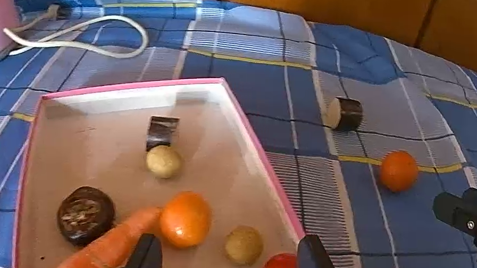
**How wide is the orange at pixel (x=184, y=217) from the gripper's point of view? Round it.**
A gripper closing on the orange at pixel (x=184, y=217) needs an opening of about 3cm.

